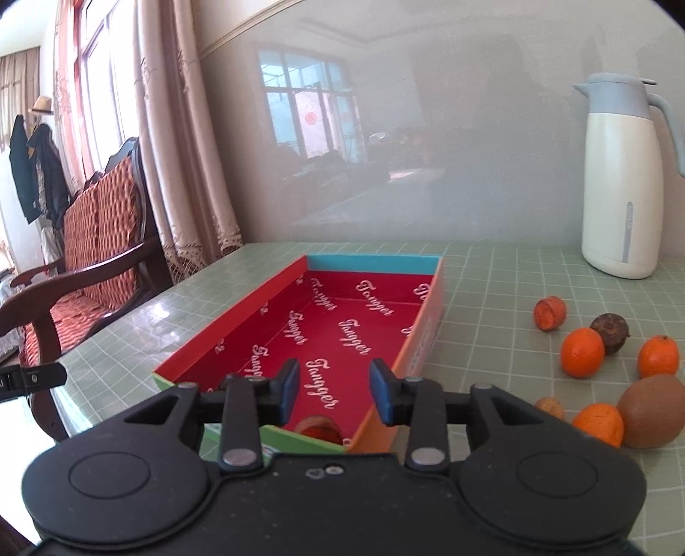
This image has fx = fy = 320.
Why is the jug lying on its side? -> It isn't lying down; the jug is standing upright.
is the spot at pixel (561, 277) further away than 700 mm from cam
True or false? -> False.
Which lies at a shorter distance from the camera: the point @ (610, 327) or the spot at pixel (167, 132)? -> The point @ (610, 327) is closest.
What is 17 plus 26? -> 43
please estimate depth for the point @ (549, 313)
Use millimeters. -> 239 mm, roughly.
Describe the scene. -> A black gripper faces a tiled table holding an open box with a red interior, several orange and brown fruits, and a tall jug. Behind it is a shiny wall, with a curtain, a wooden-framed bench and hanging clothes to the left.
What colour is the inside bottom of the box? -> Dark red
Report the depth value at the spot at pixel (406, 395). Use millimeters. -> 94 mm or so.
